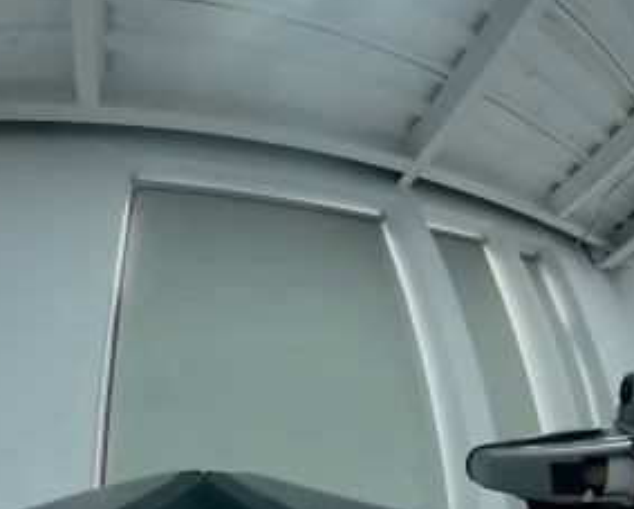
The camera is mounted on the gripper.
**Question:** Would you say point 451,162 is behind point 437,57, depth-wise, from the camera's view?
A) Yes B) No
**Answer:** A

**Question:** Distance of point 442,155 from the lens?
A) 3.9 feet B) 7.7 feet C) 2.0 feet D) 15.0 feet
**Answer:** B

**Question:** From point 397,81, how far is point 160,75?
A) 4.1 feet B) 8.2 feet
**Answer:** A

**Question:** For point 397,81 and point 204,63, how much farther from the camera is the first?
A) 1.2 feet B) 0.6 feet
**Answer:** A

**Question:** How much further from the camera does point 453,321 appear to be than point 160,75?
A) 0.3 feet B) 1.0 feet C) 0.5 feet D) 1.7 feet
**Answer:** B

